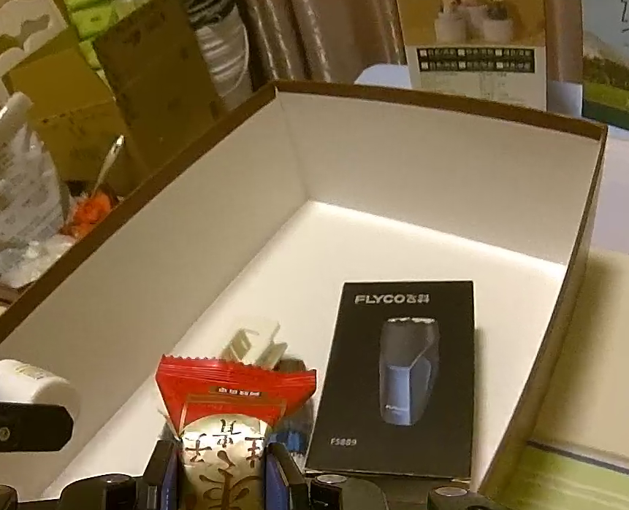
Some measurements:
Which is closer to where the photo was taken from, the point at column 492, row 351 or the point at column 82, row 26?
point at column 492, row 351
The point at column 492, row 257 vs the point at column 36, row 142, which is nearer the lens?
point at column 492, row 257
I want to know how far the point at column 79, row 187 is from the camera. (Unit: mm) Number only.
1063
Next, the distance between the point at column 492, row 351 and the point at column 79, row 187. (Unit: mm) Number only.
974
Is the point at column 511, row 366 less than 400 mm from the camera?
yes
